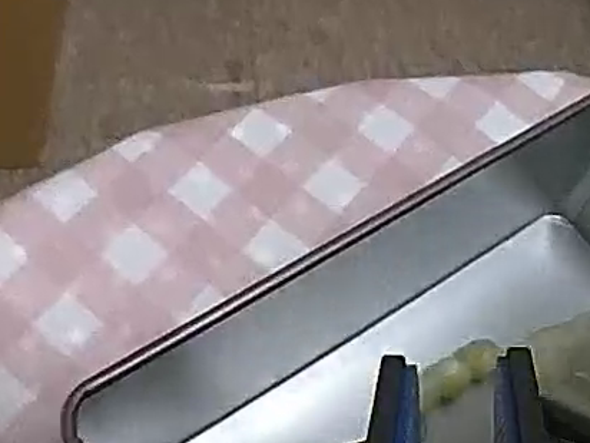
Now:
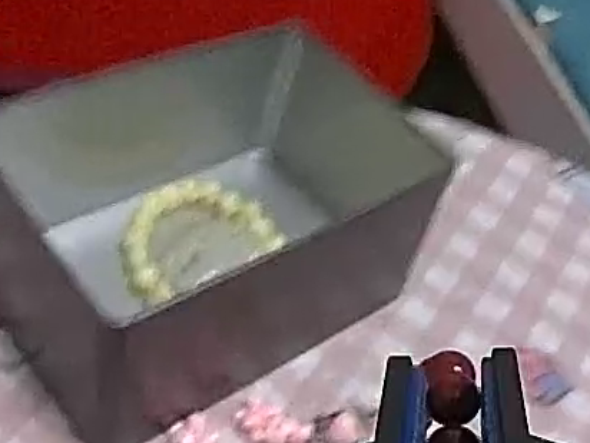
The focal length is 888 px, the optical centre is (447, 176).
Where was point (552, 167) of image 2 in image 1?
out of view
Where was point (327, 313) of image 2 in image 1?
out of view
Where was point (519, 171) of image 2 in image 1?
out of view
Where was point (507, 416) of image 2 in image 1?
on the gripper
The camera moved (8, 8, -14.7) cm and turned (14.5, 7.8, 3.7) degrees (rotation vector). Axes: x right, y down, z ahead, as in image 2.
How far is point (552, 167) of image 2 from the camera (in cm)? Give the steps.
In image 1: out of view, so can't triangulate
Depth by eye: about 45.0 cm
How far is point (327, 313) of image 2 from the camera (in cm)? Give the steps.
In image 1: out of view, so can't triangulate
Depth by eye: about 30.2 cm
